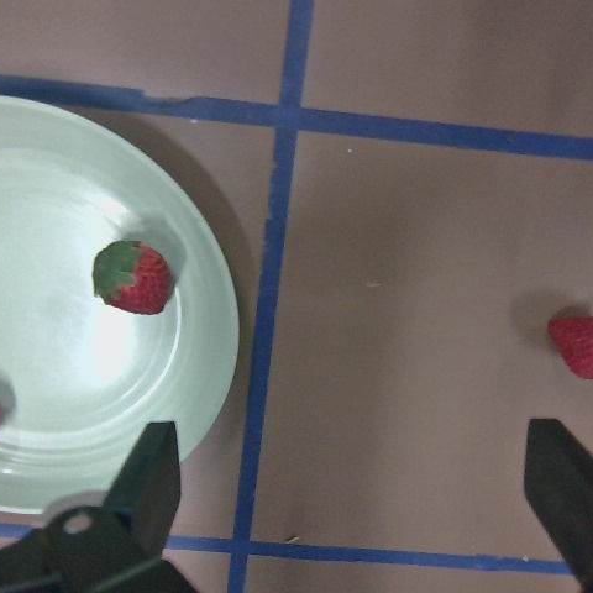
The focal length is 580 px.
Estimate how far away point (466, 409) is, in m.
0.304
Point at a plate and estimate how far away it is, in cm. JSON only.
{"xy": [16, 198], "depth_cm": 25.5}
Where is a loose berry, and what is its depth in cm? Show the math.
Pixel: (592, 345)
Edge pixels: (590, 315), (590, 379)
Size in the image = 379 - 315 = 64 px
Actual size ≈ 3.0 cm
Distance = focal length · actual size / size in the image = 580 · 3.0 / 64 = 27.2 cm
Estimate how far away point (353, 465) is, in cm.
31.4
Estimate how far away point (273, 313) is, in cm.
28.3
